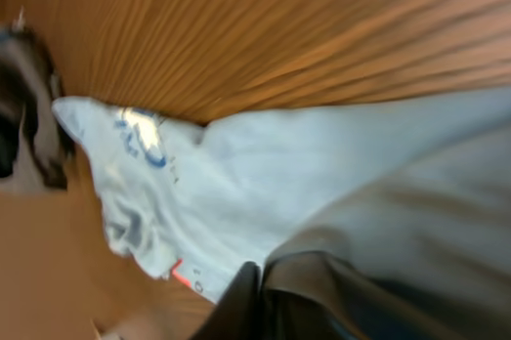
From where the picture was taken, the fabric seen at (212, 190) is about 0.247 m away.
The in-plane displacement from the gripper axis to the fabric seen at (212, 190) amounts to 0.043 m to the left and 0.051 m down.
